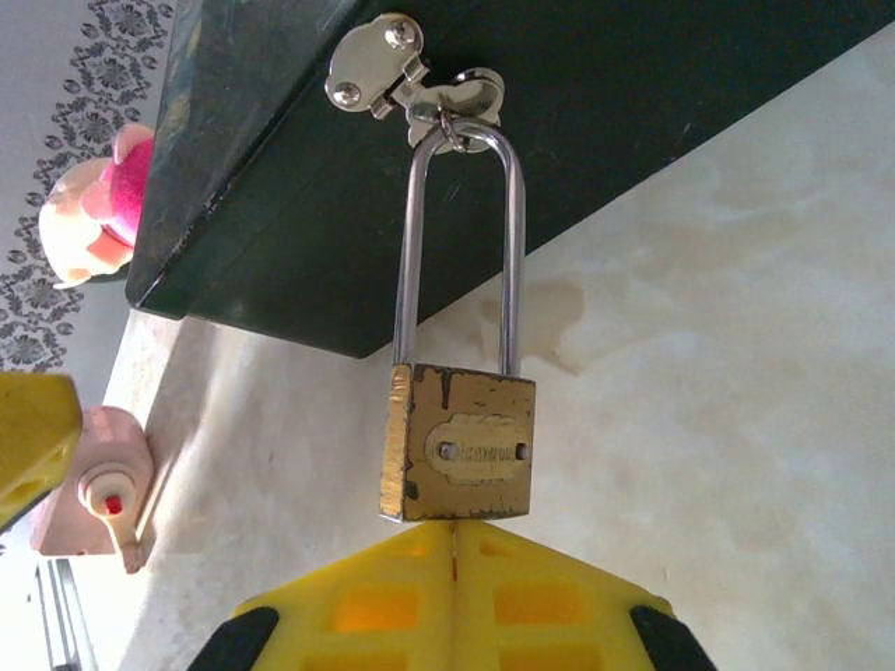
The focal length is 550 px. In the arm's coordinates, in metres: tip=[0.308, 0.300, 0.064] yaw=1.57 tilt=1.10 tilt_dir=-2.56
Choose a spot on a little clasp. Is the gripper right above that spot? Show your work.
Little clasp: at (378, 63)
Spot straight below the gripper: (617, 551)
Offset right in the image ≈ 0.010 m (as if seen from straight overhead; perspective puts the point's pixel left of the landing spot)
Offset up in the image ≈ 0.083 m
Image right, in the arm's axes = (cos(yaw), sin(yaw)) = (cos(1.57), sin(1.57)) = (0.001, 1.000)
Image up, in the arm's axes = (-sin(yaw), cos(yaw)) = (-1.000, 0.001)
Move = offset right × image right + offset up × image up = 0.010 × (0.001, 1.000) + 0.083 × (-1.000, 0.001) = (-0.083, 0.010) m
New position = tip + move = (0.308, 0.300) + (-0.083, 0.010) = (0.225, 0.310) m
Length of the move = √((-0.083)² + 0.010²) = 0.084 m
Lined up (within 0.02 m)? 0.084 ≥ 0.02, so no
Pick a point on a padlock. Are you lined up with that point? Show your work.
Padlock: at (459, 445)
Spot straight below the gripper: (617, 551)
Offset right in the image ≈ 0.005 m (as if seen from straight overhead; perspective puts the point's pixel left of the landing spot)
Offset up in the image ≈ 0.017 m
Image right, in the arm's axes = (cos(yaw), sin(yaw)) = (cos(1.57), sin(1.57)) = (0.001, 1.000)
Image up, in the arm's axes = (-sin(yaw), cos(yaw)) = (-1.000, 0.001)
Move = offset right × image right + offset up × image up = 0.005 × (0.001, 1.000) + 0.017 × (-1.000, 0.001) = (-0.017, 0.005) m
New position = tip + move = (0.308, 0.300) + (-0.017, 0.005) = (0.291, 0.305) m
Length of the move = √((-0.017)² + 0.005²) = 0.018 m
Lined up (within 0.02 m)? 0.018 < 0.02, so yes
